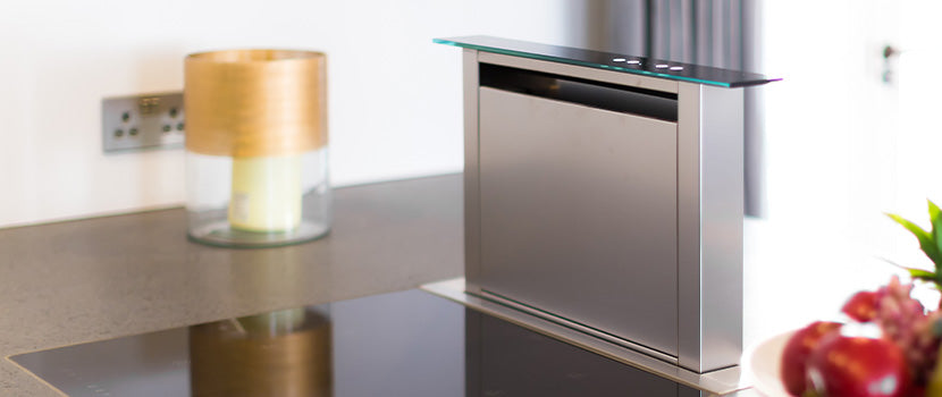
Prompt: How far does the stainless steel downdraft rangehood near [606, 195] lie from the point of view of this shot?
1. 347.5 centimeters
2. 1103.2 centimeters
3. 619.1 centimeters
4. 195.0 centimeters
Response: 4

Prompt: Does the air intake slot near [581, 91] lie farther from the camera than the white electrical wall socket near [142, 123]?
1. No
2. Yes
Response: 1

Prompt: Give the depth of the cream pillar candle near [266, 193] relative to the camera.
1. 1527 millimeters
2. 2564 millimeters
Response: 2

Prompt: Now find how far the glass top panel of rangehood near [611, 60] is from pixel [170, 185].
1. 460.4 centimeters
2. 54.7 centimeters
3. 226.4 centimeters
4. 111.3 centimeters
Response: 4

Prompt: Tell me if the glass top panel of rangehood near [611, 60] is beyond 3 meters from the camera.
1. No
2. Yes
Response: 1

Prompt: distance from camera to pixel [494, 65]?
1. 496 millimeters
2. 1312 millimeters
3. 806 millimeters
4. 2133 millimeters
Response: 4

